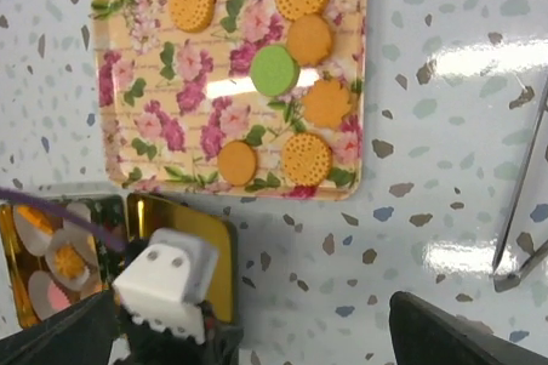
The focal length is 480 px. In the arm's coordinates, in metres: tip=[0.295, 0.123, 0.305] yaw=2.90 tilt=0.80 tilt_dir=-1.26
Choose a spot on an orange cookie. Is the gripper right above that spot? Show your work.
Orange cookie: pixel (307, 157)
Where the gripper would land: (421, 198)
Gap right in the picture ≈ -0.098 m
Gap up in the picture ≈ 0.034 m
Picture right, in the arm's axes = (cos(yaw), sin(yaw)) = (cos(2.90), sin(2.90)) = (-0.971, 0.239)
Picture up, in the arm's axes = (-sin(yaw), cos(yaw)) = (-0.239, -0.971)
Move = gap right * picture right + gap up * picture up = -0.098 * (-0.971, 0.239) + 0.034 * (-0.239, -0.971) = (0.087, -0.056) m
New position = tip + move = (0.295, 0.123) + (0.087, -0.056) = (0.382, 0.067) m
Length of the move = sqrt(0.087^2 + (-0.056)^2) = 0.103 m
Lined up (within 0.02 m)? 0.103 >= 0.02, so no
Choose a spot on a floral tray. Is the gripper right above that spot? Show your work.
Floral tray: pixel (177, 96)
Where the gripper would land: (421, 198)
Gap right in the picture ≈ -0.245 m
Gap up in the picture ≈ 0.091 m
Picture right, in the arm's axes = (cos(yaw), sin(yaw)) = (cos(2.90), sin(2.90)) = (-0.971, 0.239)
Picture up, in the arm's axes = (-sin(yaw), cos(yaw)) = (-0.239, -0.971)
Move = gap right * picture right + gap up * picture up = -0.245 * (-0.971, 0.239) + 0.091 * (-0.239, -0.971) = (0.216, -0.147) m
New position = tip + move = (0.295, 0.123) + (0.216, -0.147) = (0.511, -0.024) m
Length of the move = sqrt(0.216^2 + (-0.147)^2) = 0.261 m
Lined up (within 0.02 m)? 0.261 >= 0.02, so no
